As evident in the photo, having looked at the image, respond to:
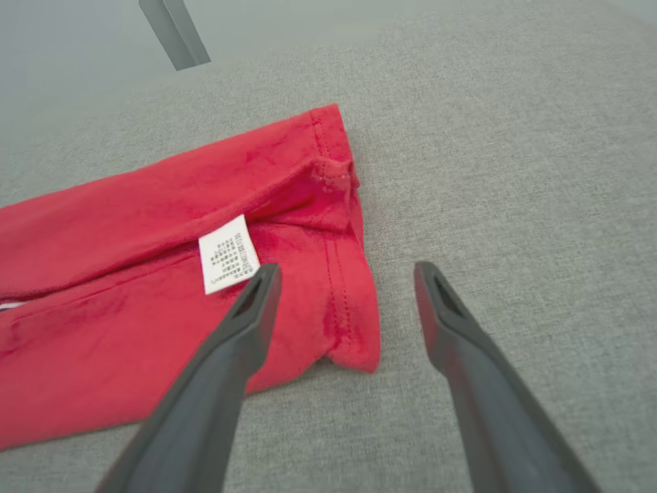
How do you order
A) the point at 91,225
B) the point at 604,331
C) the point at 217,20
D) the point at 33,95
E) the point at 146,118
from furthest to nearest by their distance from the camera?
the point at 33,95 > the point at 217,20 > the point at 146,118 > the point at 91,225 > the point at 604,331

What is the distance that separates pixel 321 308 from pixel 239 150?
0.355 feet

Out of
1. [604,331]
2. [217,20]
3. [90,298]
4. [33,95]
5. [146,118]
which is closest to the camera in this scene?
[604,331]

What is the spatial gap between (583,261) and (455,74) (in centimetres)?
16.7

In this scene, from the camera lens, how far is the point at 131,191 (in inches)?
7.63

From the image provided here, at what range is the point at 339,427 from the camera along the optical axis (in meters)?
0.130

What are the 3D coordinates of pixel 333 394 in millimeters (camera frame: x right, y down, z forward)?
(2, 60, 136)

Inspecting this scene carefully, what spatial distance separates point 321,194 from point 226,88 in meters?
0.192

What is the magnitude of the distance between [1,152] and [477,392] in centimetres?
45.1

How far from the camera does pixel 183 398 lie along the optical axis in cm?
6.4

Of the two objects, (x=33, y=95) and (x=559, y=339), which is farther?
(x=33, y=95)

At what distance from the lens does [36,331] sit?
0.168 metres

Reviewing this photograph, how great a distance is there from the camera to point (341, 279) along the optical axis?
0.146 meters

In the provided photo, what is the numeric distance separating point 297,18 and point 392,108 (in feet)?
1.613

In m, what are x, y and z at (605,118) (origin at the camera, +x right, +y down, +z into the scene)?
(0.162, -0.075, 0.190)

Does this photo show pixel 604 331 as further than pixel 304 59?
No

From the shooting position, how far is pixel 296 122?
0.196 metres

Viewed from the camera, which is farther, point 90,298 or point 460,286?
point 90,298

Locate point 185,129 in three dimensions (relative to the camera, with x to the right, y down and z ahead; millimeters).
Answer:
(-112, -92, 265)

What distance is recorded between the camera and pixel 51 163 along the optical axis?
0.916ft

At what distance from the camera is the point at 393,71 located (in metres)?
0.260

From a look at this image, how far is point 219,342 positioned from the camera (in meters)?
0.077

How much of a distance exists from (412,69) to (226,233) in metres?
0.197
